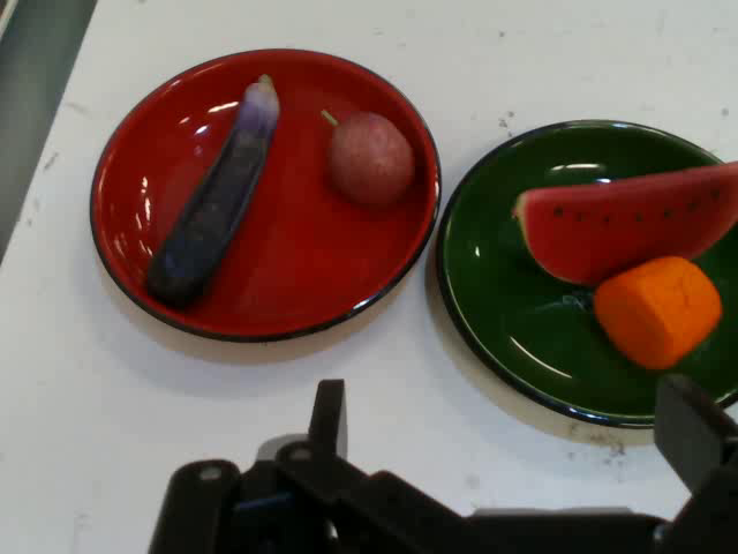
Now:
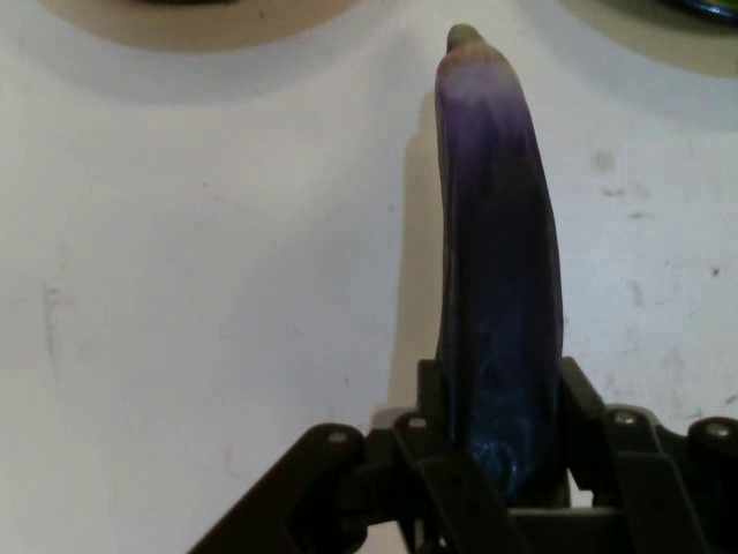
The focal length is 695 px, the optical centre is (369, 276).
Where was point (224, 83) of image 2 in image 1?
[230, 388]
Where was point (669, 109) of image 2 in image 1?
[521, 454]
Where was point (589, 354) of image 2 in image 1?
out of view
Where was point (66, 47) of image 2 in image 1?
[131, 347]
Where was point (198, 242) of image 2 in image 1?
hidden
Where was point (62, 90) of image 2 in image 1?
[121, 376]
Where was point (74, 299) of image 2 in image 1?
[92, 529]
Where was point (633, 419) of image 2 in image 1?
on the gripper
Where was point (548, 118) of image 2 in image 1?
[441, 447]
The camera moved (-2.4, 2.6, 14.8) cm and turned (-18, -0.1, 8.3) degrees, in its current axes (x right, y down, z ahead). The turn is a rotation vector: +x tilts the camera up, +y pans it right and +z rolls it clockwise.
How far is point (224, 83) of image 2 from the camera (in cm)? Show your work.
Same point in image 1: (230, 388)
Lens distortion: small
Corrected for the turn = (230, 388) rotated by (18, 0.1, -8.3) degrees = (234, 187)
Disparity in y = 187 - 83 = 104 px
Pixels from centre = 187 - 276 = -89 px
Depth = (focal length · move down - pixels from centre · move ahead) / disparity = (695 · 2.6 - (-89) · 14.8) / 104 = (1807 - (-1317.2)) / 104 = 3124.2 / 104 = 30.0 cm
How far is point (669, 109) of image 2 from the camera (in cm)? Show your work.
Same point in image 1: (521, 454)
Lens distortion: small
Corrected for the turn = (521, 454) rotated by (18, 0.1, -8.3) degrees = (526, 209)
Disparity in x = 526 - 669 = -143 px
Pixels from centre = 526 - 369 = 157 px
Depth = (focal length · move right - pixels from centre · move ahead) / disparity = (695 · (-2.4) - 157 · 14.8) / (-143) = (-1668 - 2323.6) / (-143) = -3991.6 / (-143) = 27.9 cm
